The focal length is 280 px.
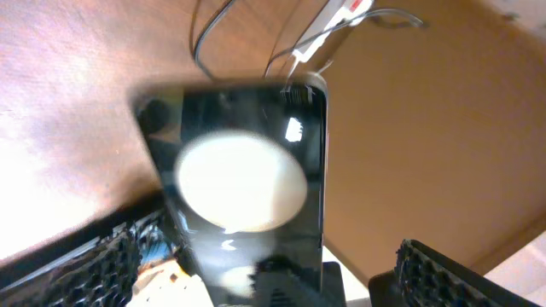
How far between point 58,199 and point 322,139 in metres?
0.280

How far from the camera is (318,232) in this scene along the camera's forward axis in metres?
0.135

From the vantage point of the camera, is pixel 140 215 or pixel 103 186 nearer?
pixel 103 186

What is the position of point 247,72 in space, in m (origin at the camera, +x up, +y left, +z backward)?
(0.122, 0.039, -0.416)

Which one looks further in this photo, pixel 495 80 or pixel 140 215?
pixel 495 80

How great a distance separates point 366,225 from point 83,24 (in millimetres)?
942

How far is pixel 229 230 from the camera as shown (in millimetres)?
134

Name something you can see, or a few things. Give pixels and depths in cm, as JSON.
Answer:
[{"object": "glossy black phone", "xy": [248, 171], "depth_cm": 11.5}]

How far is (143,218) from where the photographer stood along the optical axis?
443 mm

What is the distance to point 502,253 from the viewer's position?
2.719ft

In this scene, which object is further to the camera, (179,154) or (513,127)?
(513,127)

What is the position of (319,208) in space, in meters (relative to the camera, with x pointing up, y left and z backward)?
(-0.025, -0.021, -0.126)

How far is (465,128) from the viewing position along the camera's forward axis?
2.686 ft

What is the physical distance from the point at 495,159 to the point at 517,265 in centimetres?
33.9

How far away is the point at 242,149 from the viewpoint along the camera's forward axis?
0.109 meters

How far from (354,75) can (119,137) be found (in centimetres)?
78.1

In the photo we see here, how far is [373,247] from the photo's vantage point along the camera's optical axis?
94.4 centimetres

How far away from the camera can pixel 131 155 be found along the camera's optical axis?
31.6 centimetres
